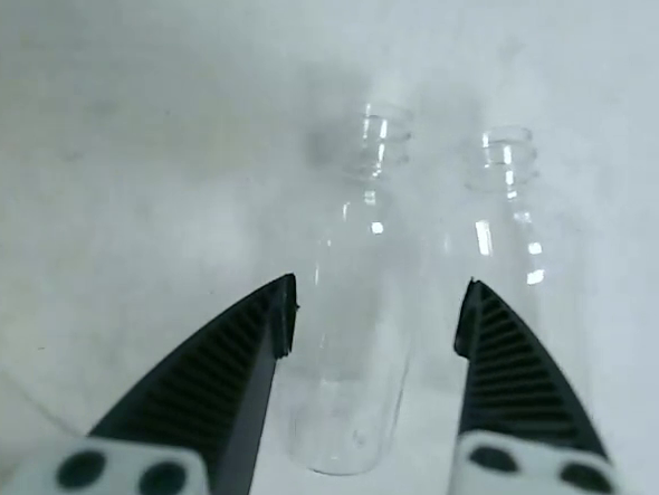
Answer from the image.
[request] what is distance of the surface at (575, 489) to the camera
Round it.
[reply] approximately 7 centimetres
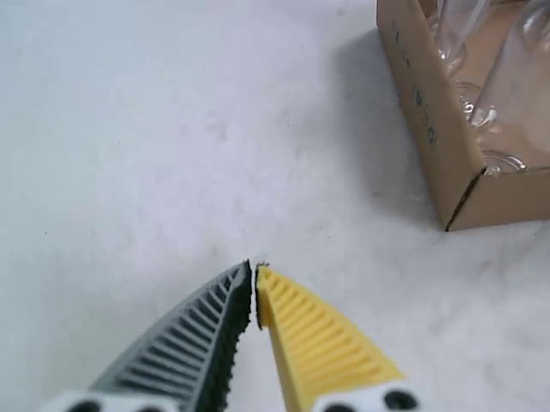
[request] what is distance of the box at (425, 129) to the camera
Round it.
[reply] approximately 20 centimetres
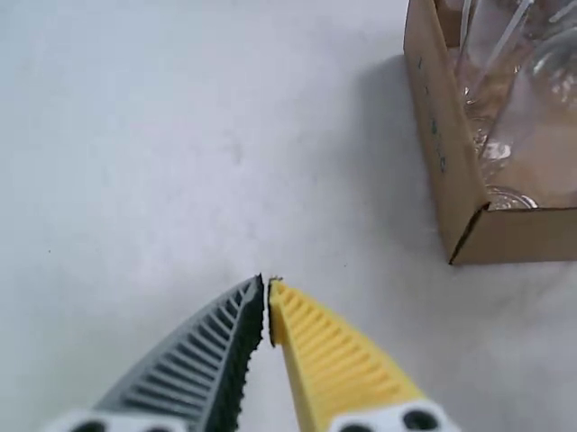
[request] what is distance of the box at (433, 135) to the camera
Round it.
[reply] approximately 22 centimetres
